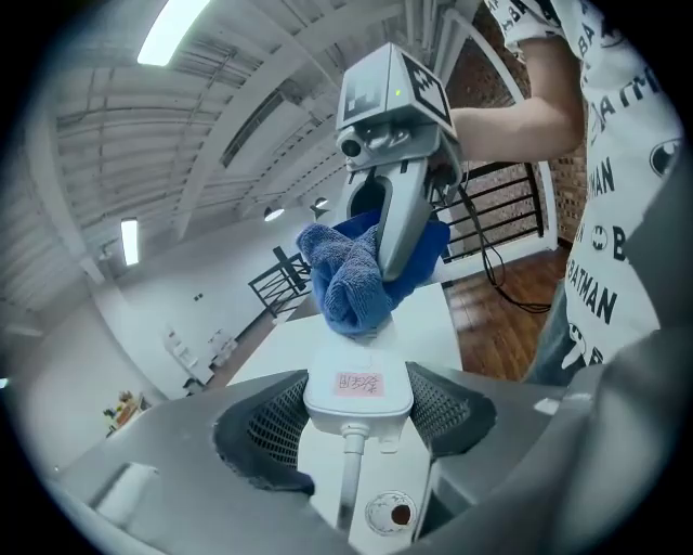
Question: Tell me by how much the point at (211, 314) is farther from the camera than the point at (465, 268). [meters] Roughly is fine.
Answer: 1.3

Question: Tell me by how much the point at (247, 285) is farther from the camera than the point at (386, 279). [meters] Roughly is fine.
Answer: 3.6

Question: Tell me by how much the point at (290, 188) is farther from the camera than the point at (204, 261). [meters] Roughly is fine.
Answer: 1.8

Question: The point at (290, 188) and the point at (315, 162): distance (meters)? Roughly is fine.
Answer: 1.3

